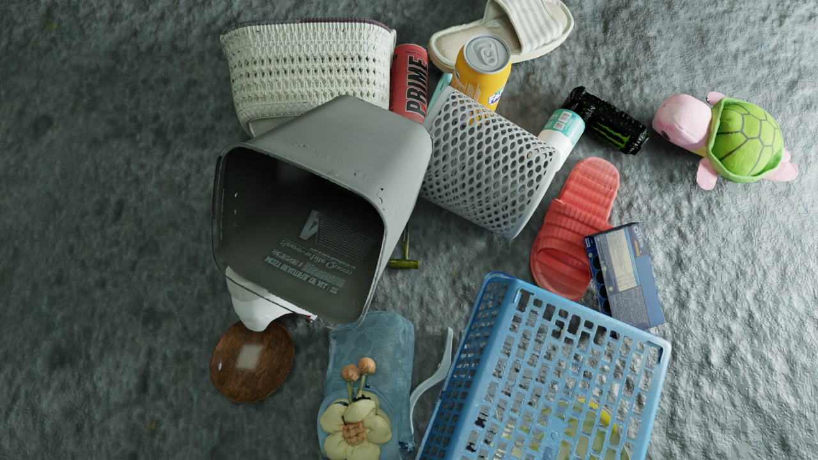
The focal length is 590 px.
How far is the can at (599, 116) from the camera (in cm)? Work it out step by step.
Edge pixels: (567, 97), (643, 145)
Physical size parallel to the image plane ≈ 14.1 cm
Size in pixels = sqrt((643 - 567)^2 + (145 - 97)^2) = 90 px
Depth = focal length * physical size / size in pixels = 590 * 14.1 / 90 = 92.4 cm
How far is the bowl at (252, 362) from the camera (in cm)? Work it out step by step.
Edge pixels: (210, 362), (292, 362)
Physical size parallel to the image plane ≈ 10.9 cm
Size in pixels = 292 - 210 = 82 px
Depth = focal length * physical size / size in pixels = 590 * 10.9 / 82 = 78.4 cm
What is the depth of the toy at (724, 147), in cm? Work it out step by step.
Edge pixels: (654, 129), (780, 129)
Physical size parallel to the image plane ≈ 19.5 cm
Size in pixels = 780 - 654 = 126 px
Depth = focal length * physical size / size in pixels = 590 * 19.5 / 126 = 91.3 cm
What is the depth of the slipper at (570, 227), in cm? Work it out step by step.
Edge pixels: (603, 159), (549, 291)
Physical size parallel to the image plane ≈ 21.0 cm
Size in pixels = sqrt((603 - 549)^2 + (291 - 159)^2) = 143 px
Depth = focal length * physical size / size in pixels = 590 * 21.0 / 143 = 86.6 cm
